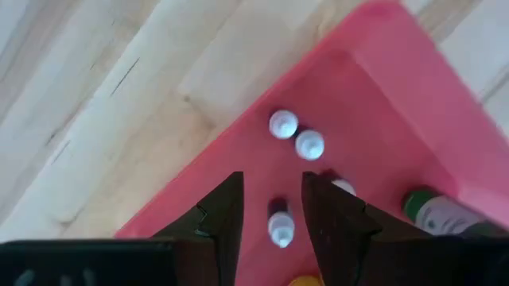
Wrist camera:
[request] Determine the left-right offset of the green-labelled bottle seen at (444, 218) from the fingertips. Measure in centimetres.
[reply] 11.4 centimetres to the right.
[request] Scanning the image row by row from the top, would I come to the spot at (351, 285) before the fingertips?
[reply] No.
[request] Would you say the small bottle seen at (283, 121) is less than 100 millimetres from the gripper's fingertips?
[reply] Yes.
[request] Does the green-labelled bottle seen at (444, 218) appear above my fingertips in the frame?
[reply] No.
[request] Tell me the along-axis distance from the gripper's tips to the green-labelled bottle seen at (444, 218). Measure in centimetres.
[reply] About 4.3 centimetres.
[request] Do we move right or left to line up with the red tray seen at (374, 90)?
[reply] Right.
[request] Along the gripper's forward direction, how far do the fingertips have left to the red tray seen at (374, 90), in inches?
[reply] About 4.0 inches.
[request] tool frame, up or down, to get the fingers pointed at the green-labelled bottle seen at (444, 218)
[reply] Down.
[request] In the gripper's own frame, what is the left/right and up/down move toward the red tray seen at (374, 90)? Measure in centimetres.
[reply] 8.1 centimetres to the right / 2.4 centimetres up.
